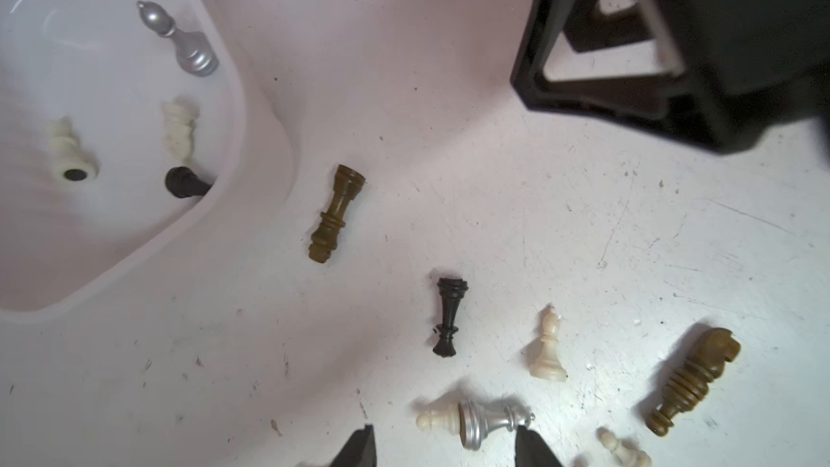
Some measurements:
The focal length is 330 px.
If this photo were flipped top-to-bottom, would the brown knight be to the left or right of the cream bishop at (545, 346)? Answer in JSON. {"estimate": "right"}
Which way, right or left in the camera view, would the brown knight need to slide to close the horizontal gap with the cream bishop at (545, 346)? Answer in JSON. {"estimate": "left"}
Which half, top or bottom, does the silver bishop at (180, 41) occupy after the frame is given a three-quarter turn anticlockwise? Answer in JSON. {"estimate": "top"}
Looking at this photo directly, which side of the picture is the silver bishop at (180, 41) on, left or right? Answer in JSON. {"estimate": "left"}
